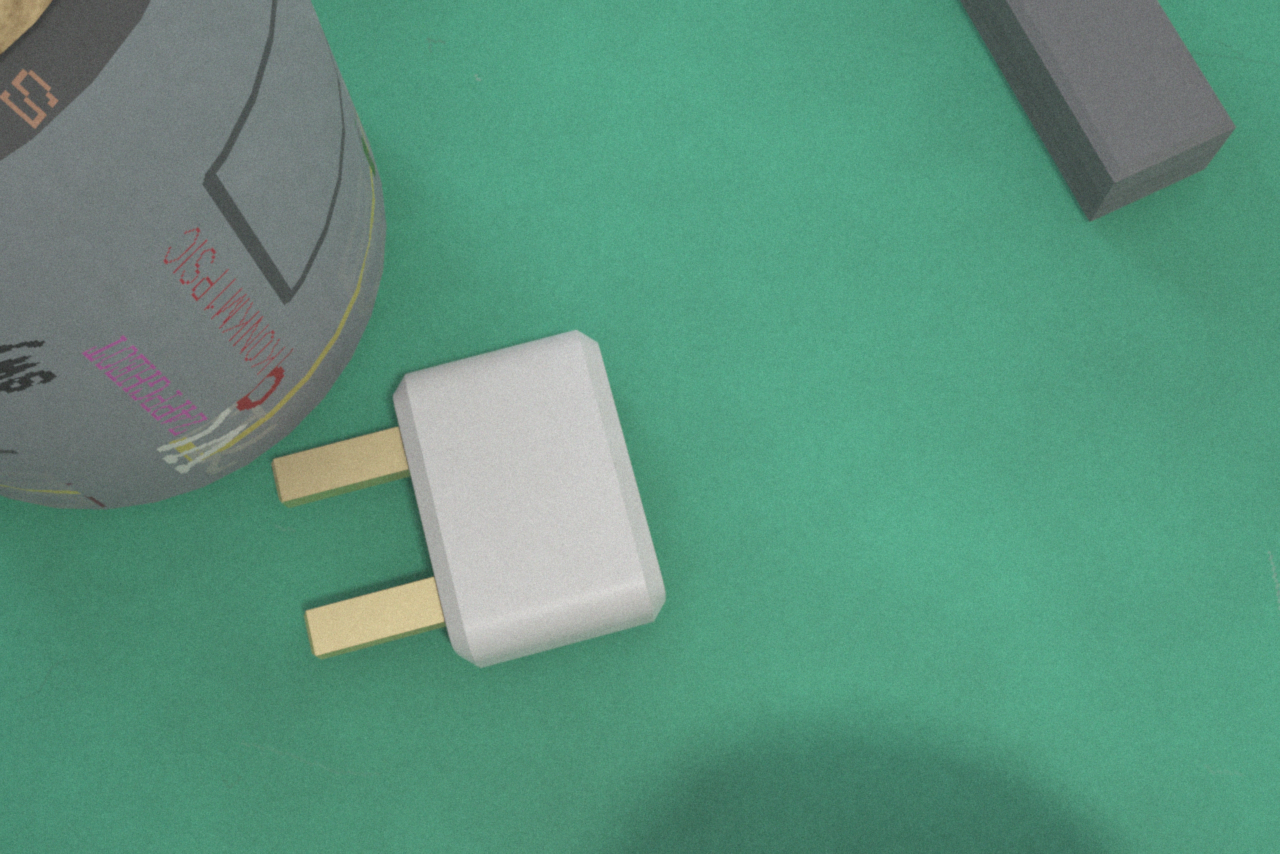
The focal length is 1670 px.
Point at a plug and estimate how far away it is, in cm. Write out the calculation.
Location: (498, 507)
Edges: (421, 370), (499, 662)
Apparent span = sqrt((499 - 421)**2 + (662 - 370)**2) = 302 px
Real span ~ 4.1 cm
Depth = focal length * real span / apparent span = 1670 * 4.1 / 302 = 22.7 cm
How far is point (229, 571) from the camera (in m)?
0.238
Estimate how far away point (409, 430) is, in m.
0.228
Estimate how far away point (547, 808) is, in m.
0.229
